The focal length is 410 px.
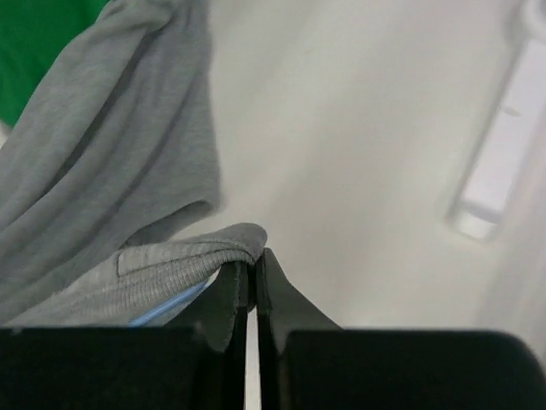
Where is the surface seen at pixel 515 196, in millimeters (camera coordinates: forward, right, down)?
(310, 181, -6)

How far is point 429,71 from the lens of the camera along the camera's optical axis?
1.122 feet

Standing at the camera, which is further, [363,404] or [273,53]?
[273,53]

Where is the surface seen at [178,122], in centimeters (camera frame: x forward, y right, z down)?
(35.2, -8.2, -7.2)

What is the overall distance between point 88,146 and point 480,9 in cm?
34.6

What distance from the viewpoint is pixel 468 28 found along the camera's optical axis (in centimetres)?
34.7

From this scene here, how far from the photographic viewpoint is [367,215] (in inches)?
12.56

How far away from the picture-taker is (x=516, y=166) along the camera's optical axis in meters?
0.298

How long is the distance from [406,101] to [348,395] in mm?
339

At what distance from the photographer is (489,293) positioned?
11.67 inches

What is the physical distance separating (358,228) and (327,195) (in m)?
0.036

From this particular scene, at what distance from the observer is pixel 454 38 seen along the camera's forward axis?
0.347m

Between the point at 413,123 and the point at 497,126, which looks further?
the point at 413,123

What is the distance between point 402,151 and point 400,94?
1.98 inches

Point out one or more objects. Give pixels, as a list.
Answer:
- folded grey hem (180, 254)

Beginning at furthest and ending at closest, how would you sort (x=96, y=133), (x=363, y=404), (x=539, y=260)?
(x=96, y=133)
(x=539, y=260)
(x=363, y=404)

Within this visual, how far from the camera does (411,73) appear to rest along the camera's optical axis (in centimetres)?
34.3

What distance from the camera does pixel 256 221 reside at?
12.90 inches
